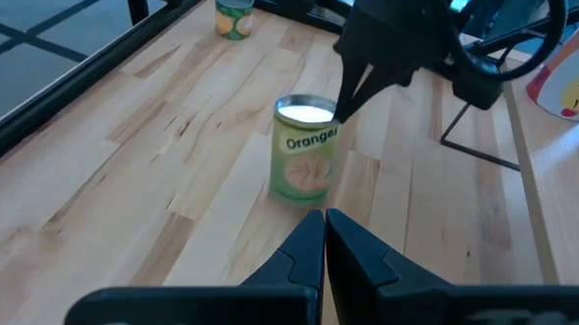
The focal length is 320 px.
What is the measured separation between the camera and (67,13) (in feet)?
6.775

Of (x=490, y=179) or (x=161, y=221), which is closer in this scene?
(x=161, y=221)

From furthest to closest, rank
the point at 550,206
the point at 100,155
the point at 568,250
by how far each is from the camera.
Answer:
the point at 100,155 → the point at 550,206 → the point at 568,250

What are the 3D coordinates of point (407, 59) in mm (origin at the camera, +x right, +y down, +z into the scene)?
(84, -73, 226)

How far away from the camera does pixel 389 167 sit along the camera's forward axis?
1.417 feet

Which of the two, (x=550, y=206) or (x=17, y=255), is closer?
(x=550, y=206)

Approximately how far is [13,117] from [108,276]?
22.6cm

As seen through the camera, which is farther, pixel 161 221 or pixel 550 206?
pixel 161 221

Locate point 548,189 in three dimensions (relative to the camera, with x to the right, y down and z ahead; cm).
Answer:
(20.2, 2.1, 24.3)

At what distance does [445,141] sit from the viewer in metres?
0.484

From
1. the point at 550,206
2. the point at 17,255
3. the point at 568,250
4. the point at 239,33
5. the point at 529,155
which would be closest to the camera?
the point at 568,250

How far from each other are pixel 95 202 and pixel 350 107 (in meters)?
0.278

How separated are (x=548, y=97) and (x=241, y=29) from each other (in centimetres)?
45.1

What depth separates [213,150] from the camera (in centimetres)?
40.3

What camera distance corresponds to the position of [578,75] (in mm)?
284

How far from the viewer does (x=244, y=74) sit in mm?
510

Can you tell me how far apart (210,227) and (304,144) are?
0.442ft

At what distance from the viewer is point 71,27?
1981mm

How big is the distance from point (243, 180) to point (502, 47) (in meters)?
0.524

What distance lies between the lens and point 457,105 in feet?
1.810

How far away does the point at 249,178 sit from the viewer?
385mm

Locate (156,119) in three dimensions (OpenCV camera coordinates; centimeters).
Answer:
(-17.4, -5.6, 42.0)

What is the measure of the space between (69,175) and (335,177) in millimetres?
305
